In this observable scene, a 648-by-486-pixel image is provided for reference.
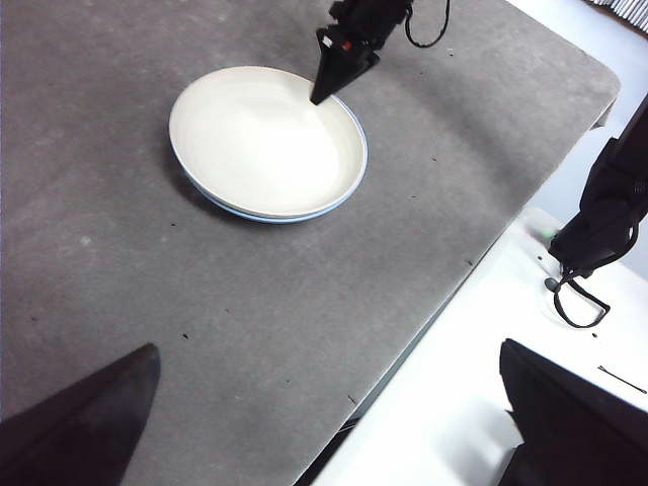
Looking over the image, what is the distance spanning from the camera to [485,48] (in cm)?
81.1

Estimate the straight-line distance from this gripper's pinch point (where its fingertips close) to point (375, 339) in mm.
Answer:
338

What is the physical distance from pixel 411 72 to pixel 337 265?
389 mm

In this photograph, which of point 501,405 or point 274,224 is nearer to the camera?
point 501,405

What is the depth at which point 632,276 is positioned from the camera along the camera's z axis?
57.3 centimetres

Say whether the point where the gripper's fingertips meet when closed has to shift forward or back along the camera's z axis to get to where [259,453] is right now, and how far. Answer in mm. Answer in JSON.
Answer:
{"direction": "forward", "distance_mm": 249}

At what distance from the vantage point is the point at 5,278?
1.309 feet

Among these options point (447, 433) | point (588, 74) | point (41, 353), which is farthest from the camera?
point (588, 74)

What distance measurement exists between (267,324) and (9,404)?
208mm

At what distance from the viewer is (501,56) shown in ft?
2.652

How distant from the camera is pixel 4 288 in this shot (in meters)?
0.395

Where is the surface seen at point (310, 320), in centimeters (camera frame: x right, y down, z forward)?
(-2.1, 7.5, 44.7)

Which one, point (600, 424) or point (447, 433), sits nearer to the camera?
point (600, 424)

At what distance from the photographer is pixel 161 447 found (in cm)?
35.8

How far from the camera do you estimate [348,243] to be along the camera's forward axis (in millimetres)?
507

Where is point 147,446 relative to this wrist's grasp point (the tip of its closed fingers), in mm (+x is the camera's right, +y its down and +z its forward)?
(-143, 126, 233)

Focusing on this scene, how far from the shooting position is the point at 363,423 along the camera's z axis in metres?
0.405

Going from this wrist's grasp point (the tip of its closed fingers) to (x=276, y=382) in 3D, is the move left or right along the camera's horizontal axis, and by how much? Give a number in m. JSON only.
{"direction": "left", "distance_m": 0.049}

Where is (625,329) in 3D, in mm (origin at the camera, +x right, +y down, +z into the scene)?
(333, 98, 525)

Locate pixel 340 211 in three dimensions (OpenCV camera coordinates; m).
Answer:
(0.011, -0.037, 0.529)

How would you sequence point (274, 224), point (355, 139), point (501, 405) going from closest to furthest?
point (501, 405)
point (274, 224)
point (355, 139)

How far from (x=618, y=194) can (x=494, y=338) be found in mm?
189

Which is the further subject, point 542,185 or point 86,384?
point 542,185

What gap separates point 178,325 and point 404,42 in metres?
0.593

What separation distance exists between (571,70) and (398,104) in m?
0.396

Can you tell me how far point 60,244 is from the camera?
0.429 metres

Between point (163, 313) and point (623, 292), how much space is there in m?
0.521
